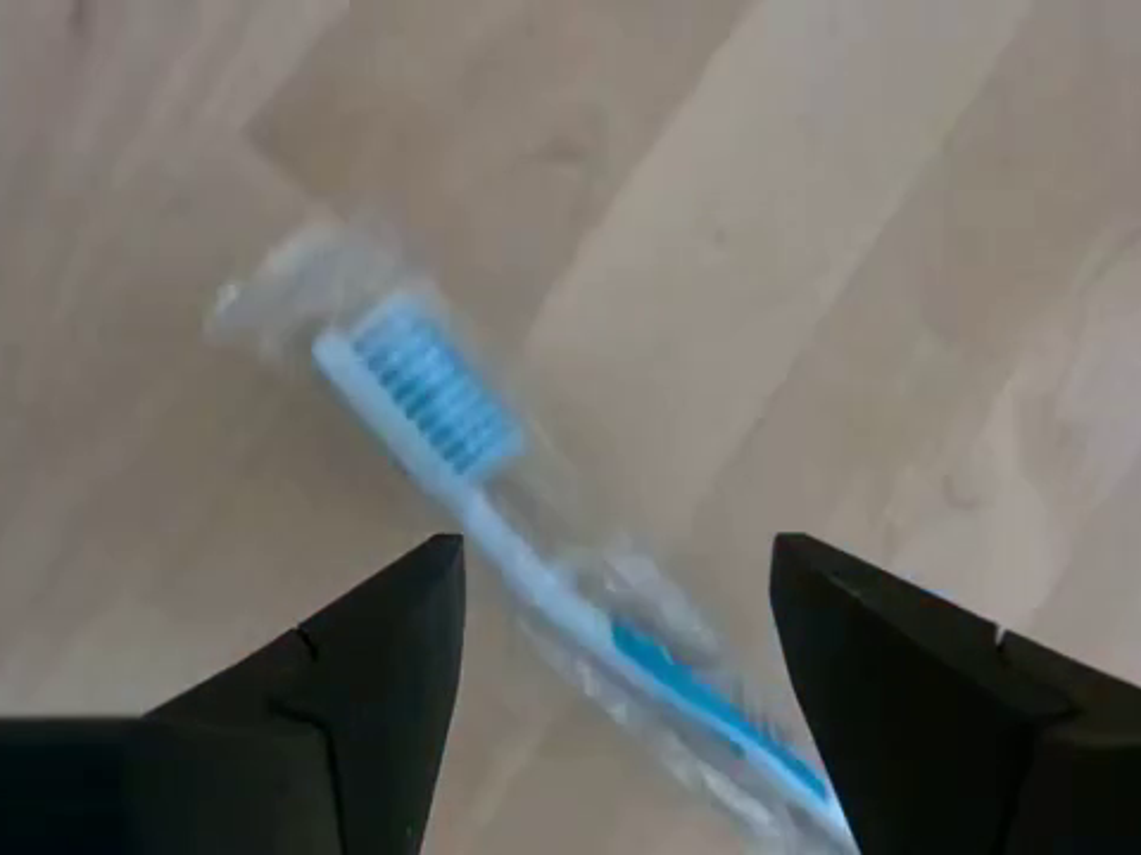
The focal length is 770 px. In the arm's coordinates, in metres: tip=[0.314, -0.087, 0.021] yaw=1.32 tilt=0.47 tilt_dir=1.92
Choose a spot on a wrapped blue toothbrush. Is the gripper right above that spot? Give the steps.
Wrapped blue toothbrush: at (495, 485)
Where the gripper would land: (553, 527)
Offset right in the picture: about -0.010 m
Offset up in the picture: about 0.009 m
Picture right, in the arm's axes = (cos(yaw), sin(yaw)) = (cos(1.32), sin(1.32)) = (0.248, 0.969)
Picture up, in the arm's axes = (-sin(yaw), cos(yaw)) = (-0.969, 0.248)
Move = offset right * picture right + offset up * picture up = -0.010 * (0.248, 0.969) + 0.009 * (-0.969, 0.248) = (-0.011, -0.007) m
Goal = tip + move = (0.314, -0.087) + (-0.011, -0.007) = (0.303, -0.094) m
Length of the move = sqrt((-0.011)^2 + (-0.007)^2) = 0.013 m
Lined up (within 0.02 m)? 0.013 < 0.02, so yes
